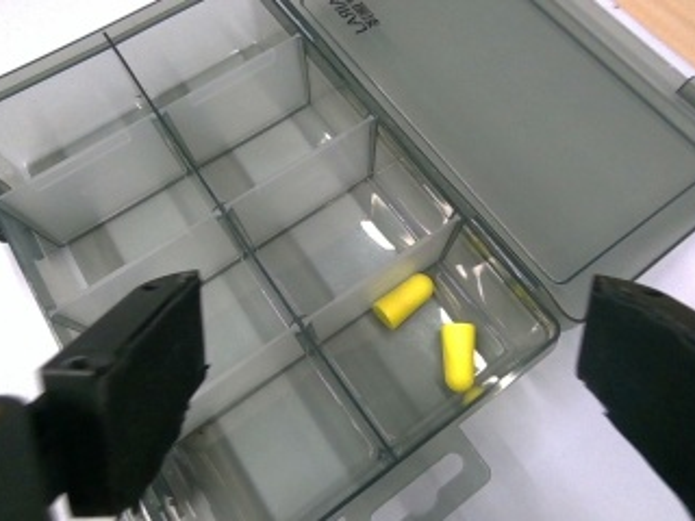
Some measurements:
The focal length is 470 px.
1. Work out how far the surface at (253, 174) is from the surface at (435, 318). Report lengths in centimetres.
About 10 centimetres
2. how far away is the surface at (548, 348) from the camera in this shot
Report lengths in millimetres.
About 142 millimetres
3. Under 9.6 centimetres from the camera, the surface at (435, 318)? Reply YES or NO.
NO
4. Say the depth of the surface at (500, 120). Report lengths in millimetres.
About 210 millimetres
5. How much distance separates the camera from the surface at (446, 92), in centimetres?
About 21 centimetres
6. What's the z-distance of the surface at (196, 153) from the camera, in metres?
About 0.20 metres
